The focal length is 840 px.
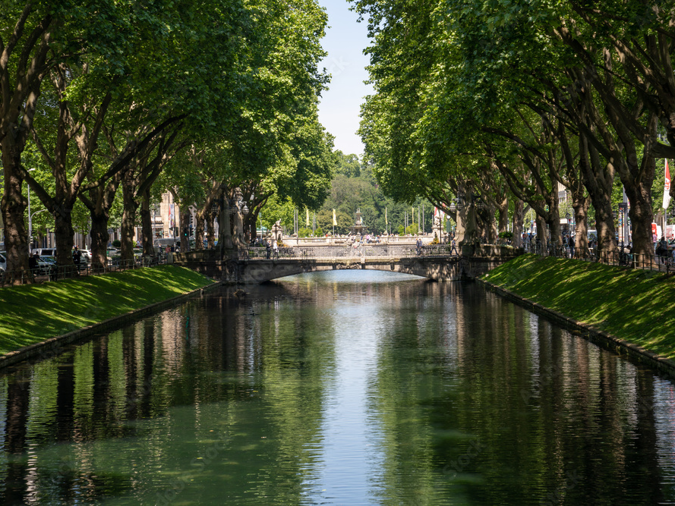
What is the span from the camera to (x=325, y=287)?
66.4 m

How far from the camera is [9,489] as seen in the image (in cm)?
1220

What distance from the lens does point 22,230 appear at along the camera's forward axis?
34267 mm

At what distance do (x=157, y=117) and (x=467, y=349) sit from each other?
18720 mm

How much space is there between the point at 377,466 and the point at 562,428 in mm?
4229

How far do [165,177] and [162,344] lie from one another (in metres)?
39.3

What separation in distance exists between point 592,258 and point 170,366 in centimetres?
3123

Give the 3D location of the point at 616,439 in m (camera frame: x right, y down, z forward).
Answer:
(4.90, 3.29, 14.63)

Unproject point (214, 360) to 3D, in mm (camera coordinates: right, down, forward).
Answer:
(-3684, 3230, 25082)

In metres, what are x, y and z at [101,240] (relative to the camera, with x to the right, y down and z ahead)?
(-13.17, -0.68, 46.77)

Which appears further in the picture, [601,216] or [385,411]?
[601,216]

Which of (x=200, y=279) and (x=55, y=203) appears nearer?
(x=55, y=203)

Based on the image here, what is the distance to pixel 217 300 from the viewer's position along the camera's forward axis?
50694 mm

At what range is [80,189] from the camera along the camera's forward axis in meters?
43.1

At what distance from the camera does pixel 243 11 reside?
135 ft

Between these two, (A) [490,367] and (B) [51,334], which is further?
(B) [51,334]

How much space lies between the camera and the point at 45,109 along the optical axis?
4543 centimetres

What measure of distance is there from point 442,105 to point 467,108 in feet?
5.00

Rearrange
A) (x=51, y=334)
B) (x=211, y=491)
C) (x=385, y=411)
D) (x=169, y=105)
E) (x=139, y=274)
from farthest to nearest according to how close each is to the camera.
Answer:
(x=139, y=274), (x=169, y=105), (x=51, y=334), (x=385, y=411), (x=211, y=491)

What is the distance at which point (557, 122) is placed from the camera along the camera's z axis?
46.3 m

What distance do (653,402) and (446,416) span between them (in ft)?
15.3

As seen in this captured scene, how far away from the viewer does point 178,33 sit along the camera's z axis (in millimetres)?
31880

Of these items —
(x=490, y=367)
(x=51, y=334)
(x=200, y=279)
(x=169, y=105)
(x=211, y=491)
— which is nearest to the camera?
(x=211, y=491)
